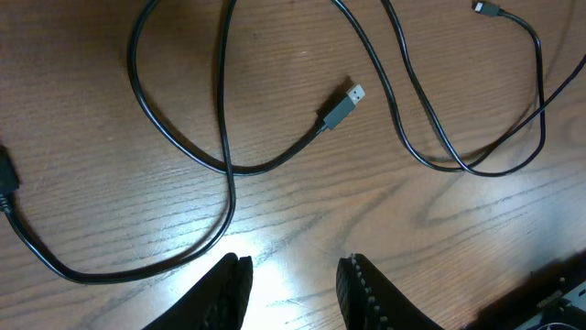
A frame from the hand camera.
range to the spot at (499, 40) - 29.8 cm
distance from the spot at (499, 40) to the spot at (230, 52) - 27.3 cm
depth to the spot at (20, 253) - 17.4 cm
